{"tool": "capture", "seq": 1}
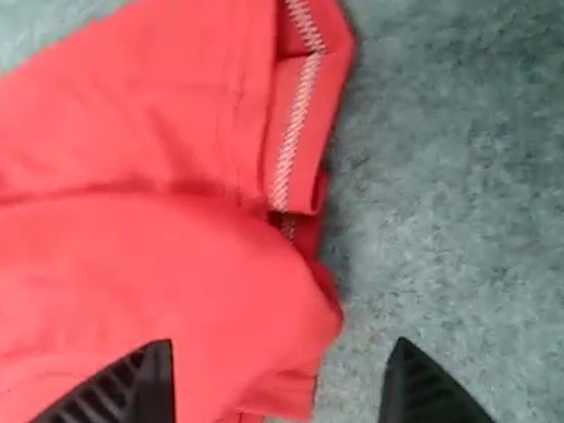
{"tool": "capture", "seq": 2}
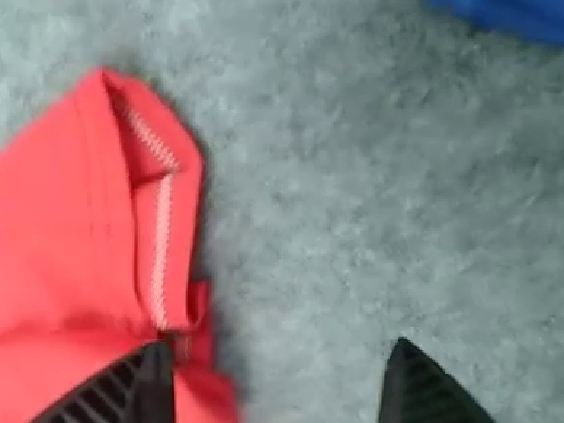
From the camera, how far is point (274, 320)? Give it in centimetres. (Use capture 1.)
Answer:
Point (274, 320) appears at a camera distance of 21.6 cm.
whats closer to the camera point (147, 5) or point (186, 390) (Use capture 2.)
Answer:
Between point (147, 5) and point (186, 390), the one that comes first in depth is point (186, 390).
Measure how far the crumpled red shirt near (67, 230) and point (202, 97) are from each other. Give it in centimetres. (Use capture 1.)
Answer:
Taking depth into account, the crumpled red shirt near (67, 230) and point (202, 97) are 6.9 cm apart.
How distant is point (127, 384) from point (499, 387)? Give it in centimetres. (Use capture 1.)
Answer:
The distance of point (499, 387) from point (127, 384) is about 17.6 cm.
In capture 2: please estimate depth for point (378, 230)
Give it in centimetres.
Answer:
Seen from the camera, point (378, 230) lies at a depth of 24.9 cm.
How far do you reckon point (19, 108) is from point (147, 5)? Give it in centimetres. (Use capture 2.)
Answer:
The 3D distance between point (19, 108) and point (147, 5) comes to 6.6 cm.
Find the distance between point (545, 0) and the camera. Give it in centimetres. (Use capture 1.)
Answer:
The scene depth at point (545, 0) is 24.2 cm.
